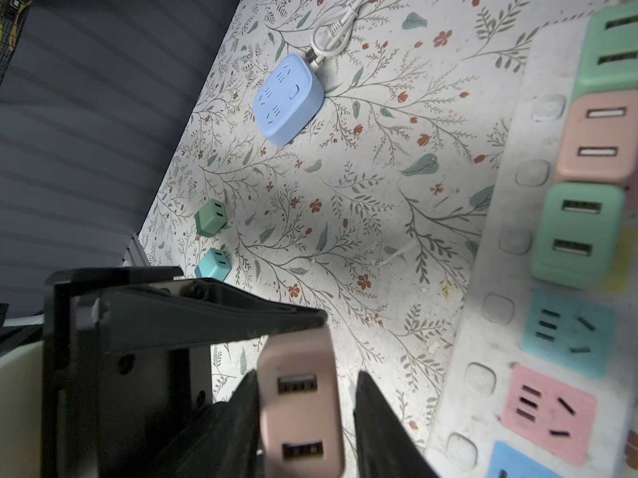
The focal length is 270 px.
### What's the z-distance of the green adapter at 618,45 from the camera? A rough figure will do. Reply in plain English.
Its depth is about 0.13 metres.

### Give me the difference in range between the blue socket cube at 288,97 and the white power strip at 489,265, the first being farther. A rough figure will do. Reply in plain English.
Approximately 0.16 metres.

### The pink socket at 547,407 nearer to the lens than the loose teal cube at 212,262? Return a boolean.
True

### Say which is nearer to the lens: the loose green cube at 210,217 or the light blue socket at 568,327. Reply in plain English.
Looks like the light blue socket.

### How far from the camera would you say the pink plug at 300,418 is? A rough figure will do. Reply in plain English.
Roughly 0.08 metres from the viewpoint.

### At what distance from the camera does the pink adapter at 601,136 appear? A rough figure will do. Reply in plain English.
It's roughly 0.13 metres from the lens.

### Which one is farther, camera-wise: the point at 127,390 or the point at 341,130? Reply in plain English.
The point at 341,130 lies farther out.

### What depth does the camera see the table at 352,231 at? A rough figure will do. Reply in plain English.
0.28 metres or so.

